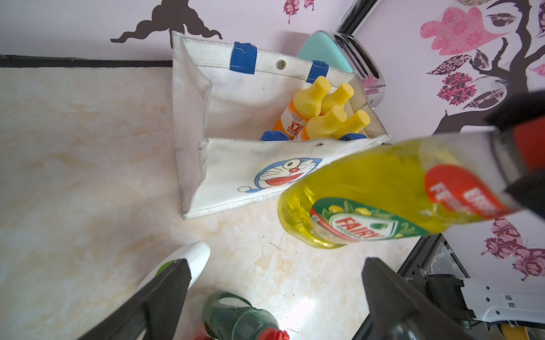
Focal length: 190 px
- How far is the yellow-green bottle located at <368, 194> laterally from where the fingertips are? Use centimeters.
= right 5.9
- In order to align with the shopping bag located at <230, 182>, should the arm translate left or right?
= left
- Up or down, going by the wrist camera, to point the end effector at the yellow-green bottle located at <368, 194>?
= up
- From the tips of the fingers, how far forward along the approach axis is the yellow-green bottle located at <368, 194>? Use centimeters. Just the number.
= 3.6
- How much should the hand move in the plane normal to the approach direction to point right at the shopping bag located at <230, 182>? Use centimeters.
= left 6.3; down 6.1
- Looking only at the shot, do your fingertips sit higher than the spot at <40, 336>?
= yes
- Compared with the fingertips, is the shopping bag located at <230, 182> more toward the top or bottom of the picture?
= top
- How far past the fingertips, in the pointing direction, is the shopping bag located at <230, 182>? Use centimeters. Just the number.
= 17.3
